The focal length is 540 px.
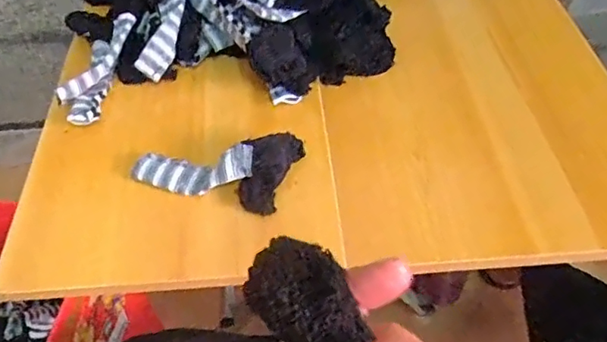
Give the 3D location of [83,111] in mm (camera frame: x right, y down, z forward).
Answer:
(-234, -64, 564)

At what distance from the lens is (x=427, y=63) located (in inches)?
24.72

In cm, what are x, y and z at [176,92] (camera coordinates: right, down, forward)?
(-14.4, -9.0, 60.9)

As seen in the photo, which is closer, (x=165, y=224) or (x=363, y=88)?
(x=165, y=224)

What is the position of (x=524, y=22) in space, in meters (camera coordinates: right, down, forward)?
(0.272, -0.183, 0.682)

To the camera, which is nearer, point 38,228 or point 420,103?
point 38,228

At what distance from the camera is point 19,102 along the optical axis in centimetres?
111.0

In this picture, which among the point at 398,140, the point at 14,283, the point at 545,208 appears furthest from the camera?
the point at 398,140

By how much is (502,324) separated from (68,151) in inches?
28.48

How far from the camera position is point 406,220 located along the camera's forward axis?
491 mm

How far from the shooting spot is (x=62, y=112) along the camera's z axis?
576 mm

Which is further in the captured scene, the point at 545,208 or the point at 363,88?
the point at 363,88

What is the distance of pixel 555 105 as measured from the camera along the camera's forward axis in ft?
1.877

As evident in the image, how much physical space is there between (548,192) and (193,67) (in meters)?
0.398

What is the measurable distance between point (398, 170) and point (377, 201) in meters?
0.043

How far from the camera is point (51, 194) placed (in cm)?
49.9

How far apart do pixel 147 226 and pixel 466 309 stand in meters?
0.645

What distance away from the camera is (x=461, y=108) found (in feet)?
1.933

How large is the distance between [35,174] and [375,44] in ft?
1.268

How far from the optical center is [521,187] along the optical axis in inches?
19.62

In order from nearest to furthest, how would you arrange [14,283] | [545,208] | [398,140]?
1. [14,283]
2. [545,208]
3. [398,140]

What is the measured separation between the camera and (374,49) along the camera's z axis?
2.015 feet

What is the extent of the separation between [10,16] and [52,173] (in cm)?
61.0
